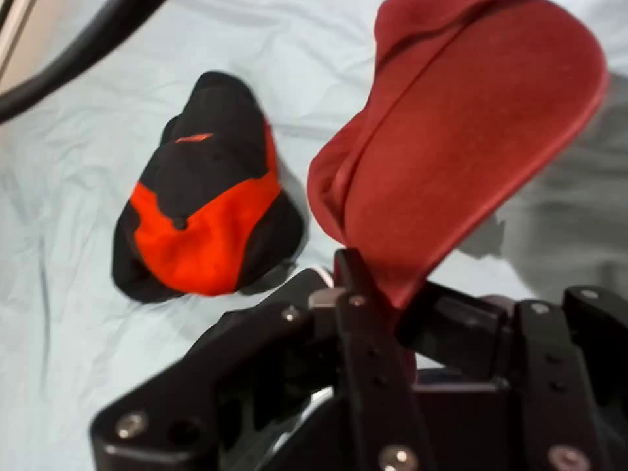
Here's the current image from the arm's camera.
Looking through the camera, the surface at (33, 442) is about 77 centimeters away.
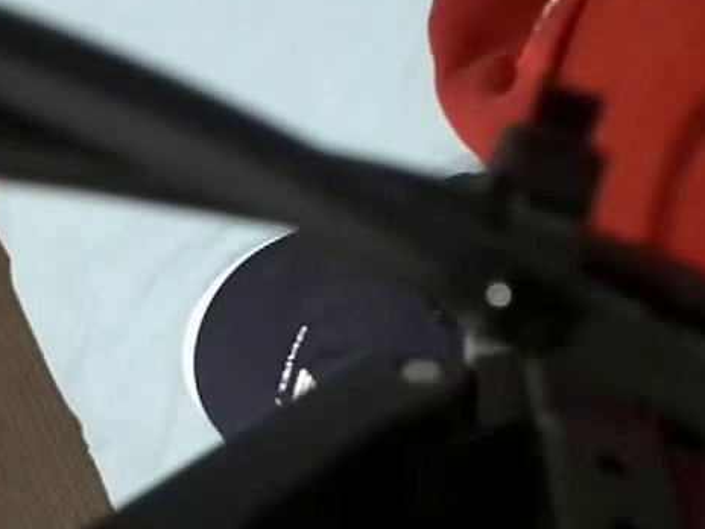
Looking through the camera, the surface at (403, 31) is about 51 centimeters away.
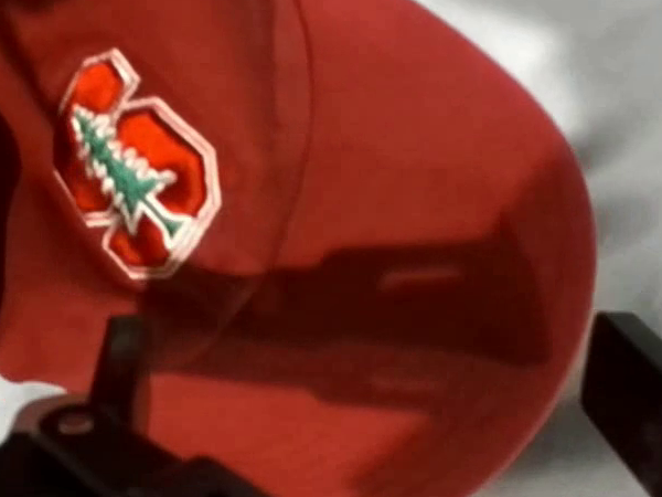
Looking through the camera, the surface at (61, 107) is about 19 centimeters away.
